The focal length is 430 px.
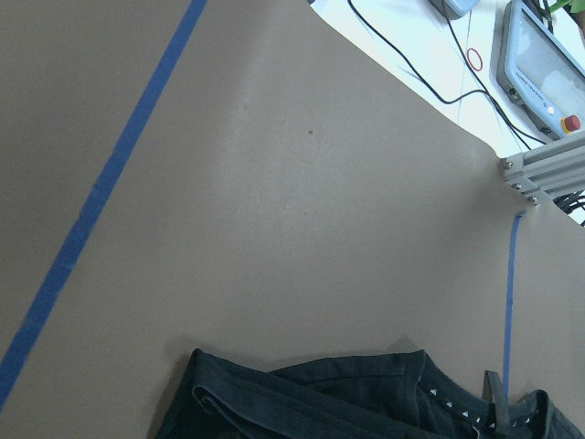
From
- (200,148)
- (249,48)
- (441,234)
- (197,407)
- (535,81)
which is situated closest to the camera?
(197,407)

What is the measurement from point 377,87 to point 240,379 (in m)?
0.293

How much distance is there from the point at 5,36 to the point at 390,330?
0.331 metres

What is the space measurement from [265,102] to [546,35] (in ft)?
2.574

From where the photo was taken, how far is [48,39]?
25.6 centimetres

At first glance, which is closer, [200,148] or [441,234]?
[200,148]

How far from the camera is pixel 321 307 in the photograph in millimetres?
317

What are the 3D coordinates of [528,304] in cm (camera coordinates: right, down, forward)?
(25.7, 9.0, 46.3)

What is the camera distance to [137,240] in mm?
257

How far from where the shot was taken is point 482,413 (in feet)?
1.225

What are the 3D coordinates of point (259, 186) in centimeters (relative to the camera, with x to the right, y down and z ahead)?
(-2.5, -2.6, 31.3)

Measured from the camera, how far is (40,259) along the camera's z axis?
8.98 inches

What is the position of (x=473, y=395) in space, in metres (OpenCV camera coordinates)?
(0.162, 0.156, 0.381)

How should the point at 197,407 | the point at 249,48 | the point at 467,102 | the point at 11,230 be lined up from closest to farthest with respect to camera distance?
the point at 11,230 < the point at 197,407 < the point at 249,48 < the point at 467,102

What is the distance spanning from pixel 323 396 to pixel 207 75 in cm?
24.2

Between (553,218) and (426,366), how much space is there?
0.309m

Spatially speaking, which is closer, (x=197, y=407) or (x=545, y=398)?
(x=197, y=407)

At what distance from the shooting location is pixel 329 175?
35.2 cm

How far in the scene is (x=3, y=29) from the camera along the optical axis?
243 millimetres

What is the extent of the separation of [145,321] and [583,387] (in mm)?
498

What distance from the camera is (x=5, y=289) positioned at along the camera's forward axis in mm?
217

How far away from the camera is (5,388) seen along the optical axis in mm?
208

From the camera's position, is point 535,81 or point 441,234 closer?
point 441,234
